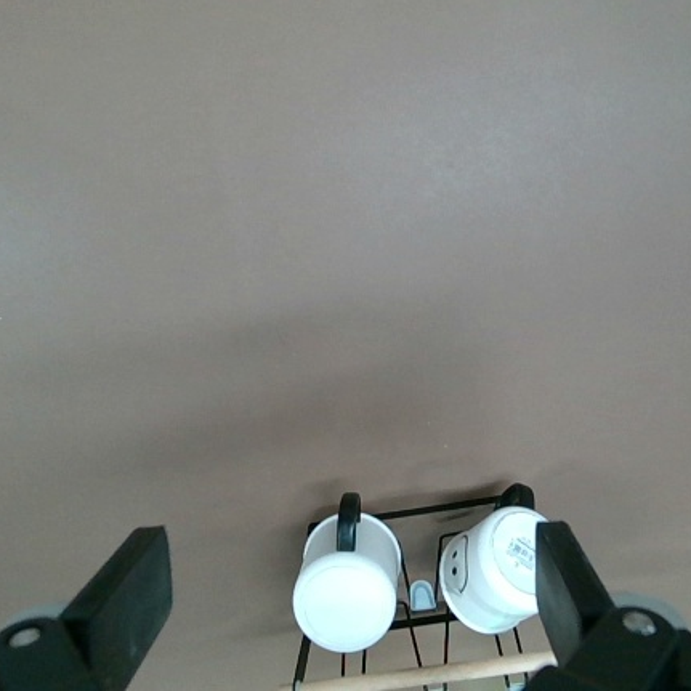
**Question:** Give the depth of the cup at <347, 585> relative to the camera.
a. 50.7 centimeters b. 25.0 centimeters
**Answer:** a.

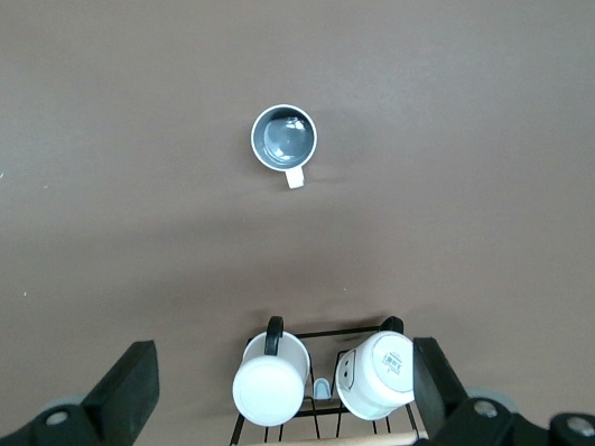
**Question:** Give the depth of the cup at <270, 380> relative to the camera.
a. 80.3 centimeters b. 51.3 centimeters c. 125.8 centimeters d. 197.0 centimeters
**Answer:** b.

